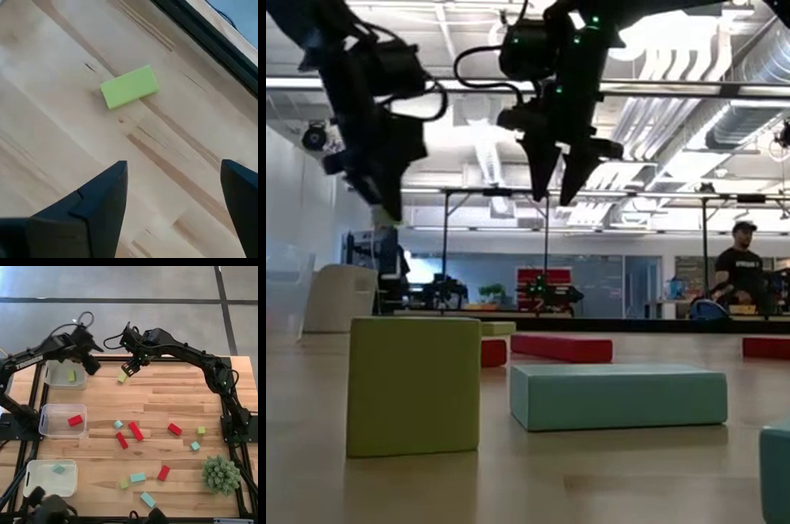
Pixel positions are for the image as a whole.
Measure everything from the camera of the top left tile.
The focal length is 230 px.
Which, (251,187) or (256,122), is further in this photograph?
(256,122)

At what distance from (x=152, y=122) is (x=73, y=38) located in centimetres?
13.8

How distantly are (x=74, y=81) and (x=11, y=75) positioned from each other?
0.075 metres

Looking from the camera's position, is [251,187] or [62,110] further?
[62,110]

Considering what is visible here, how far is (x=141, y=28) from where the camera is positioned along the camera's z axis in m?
0.279

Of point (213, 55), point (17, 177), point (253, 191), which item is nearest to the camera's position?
point (253, 191)

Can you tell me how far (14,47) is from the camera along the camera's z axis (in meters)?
0.290

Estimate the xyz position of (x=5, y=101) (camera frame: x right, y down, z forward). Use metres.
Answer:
(-0.145, -0.033, 0.291)

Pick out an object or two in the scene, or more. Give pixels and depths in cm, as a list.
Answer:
- yellow-green bar (129,87): 26.4 cm

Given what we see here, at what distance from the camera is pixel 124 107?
0.281m

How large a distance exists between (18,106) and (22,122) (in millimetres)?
20

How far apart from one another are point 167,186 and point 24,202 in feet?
0.559

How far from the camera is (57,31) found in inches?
11.29

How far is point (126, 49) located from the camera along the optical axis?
0.281m

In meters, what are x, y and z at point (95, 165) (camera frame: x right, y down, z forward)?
(-0.039, 0.043, 0.283)

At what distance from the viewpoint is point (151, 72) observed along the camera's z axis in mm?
262

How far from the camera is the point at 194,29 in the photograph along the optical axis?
26.2 cm

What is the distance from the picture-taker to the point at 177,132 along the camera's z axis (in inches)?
10.87
